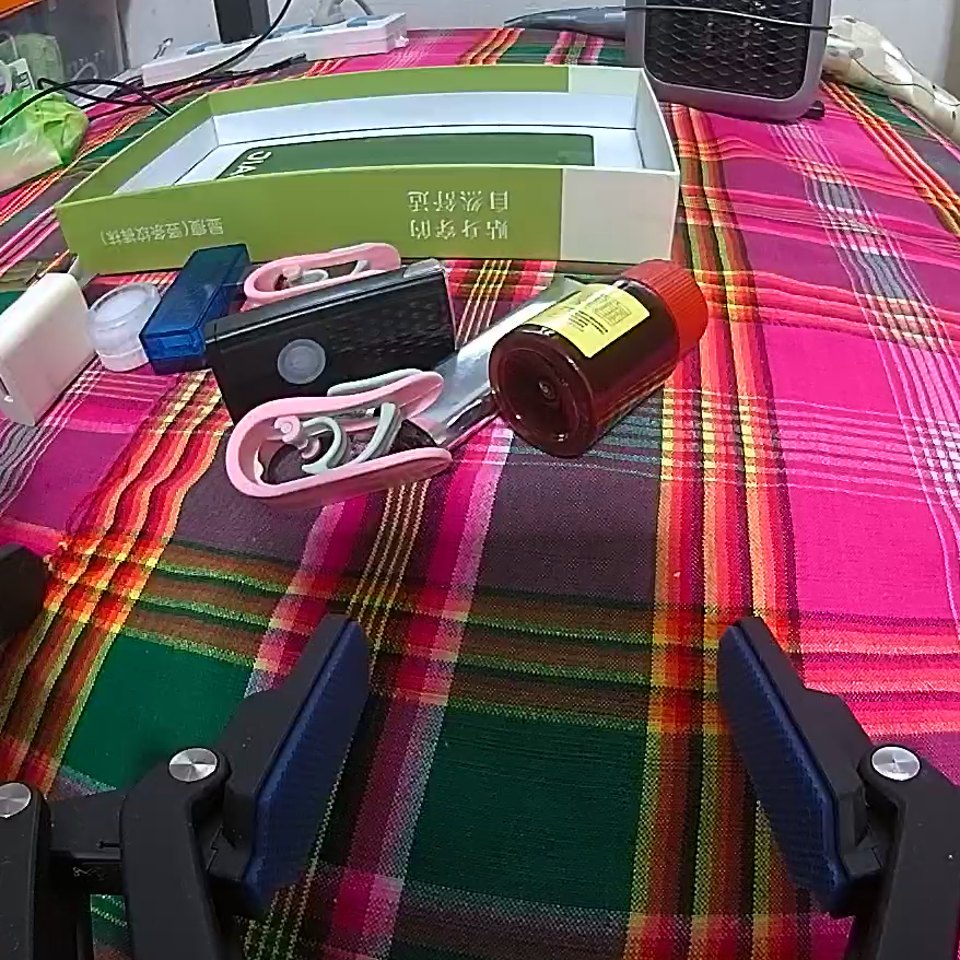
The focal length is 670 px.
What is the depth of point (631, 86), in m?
0.30
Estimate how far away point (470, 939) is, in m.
0.09
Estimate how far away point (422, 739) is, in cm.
11.1
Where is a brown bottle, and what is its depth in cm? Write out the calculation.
Location: (598, 367)
Opposite edges: (557, 301), (643, 400)
Span in the image = sqrt((643 - 557)**2 + (400 - 301)**2) = 131 px
Physical span ~ 2.9 cm
Depth = focal length * physical span / span in the image = 670 * 2.9 / 131 = 14.8 cm
